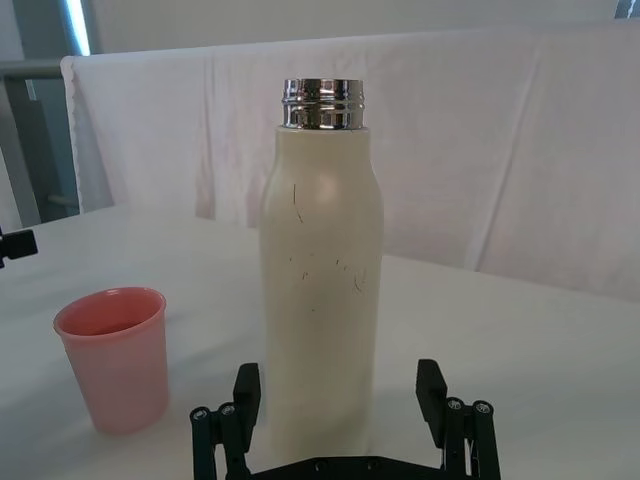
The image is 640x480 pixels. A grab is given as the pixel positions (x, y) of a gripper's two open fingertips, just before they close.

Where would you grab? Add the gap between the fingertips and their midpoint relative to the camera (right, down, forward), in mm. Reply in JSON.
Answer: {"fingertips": [[43, 367], [185, 330]], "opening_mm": 89, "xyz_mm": [-141, 70, 271]}

